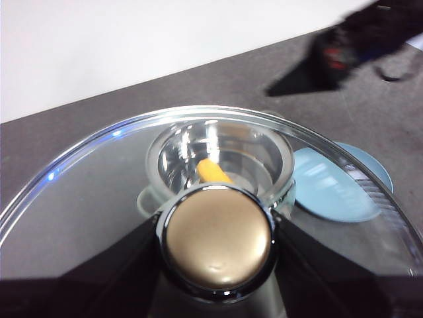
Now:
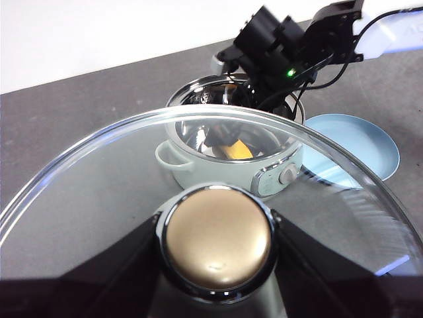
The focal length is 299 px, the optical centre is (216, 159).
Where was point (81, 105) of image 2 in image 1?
[57, 142]
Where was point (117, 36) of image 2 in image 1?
[93, 66]
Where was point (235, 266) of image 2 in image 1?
moved
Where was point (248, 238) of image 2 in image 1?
moved
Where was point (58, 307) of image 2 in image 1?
on the gripper
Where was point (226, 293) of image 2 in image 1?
moved
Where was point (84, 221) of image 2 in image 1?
hidden
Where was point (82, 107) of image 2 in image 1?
[59, 144]
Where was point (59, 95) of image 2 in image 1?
[33, 131]
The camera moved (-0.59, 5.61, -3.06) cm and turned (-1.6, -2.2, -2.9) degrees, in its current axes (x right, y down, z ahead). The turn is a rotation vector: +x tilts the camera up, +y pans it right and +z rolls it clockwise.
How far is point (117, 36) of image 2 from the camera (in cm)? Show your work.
In image 1: (93, 66)
Lens distortion: small
Corrected for the turn = (93, 66) rotated by (1.6, 2.2, 2.9) degrees = (110, 52)
Parallax in y = 52 - 36 = 16 px
Pixels from centre = 52 - 159 = -107 px
Depth = (focal length * move down - pixels from centre * move ahead) / parallax = (299 * 5.61 - (-107) * (-3.06)) / 16 = (1677.39 - 327.42) / 16 = 1349.97 / 16 = 84.4 cm
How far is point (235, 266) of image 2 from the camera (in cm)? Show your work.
In image 1: it moved, so can't triangulate
Depth by eye ≈ 9.3 cm
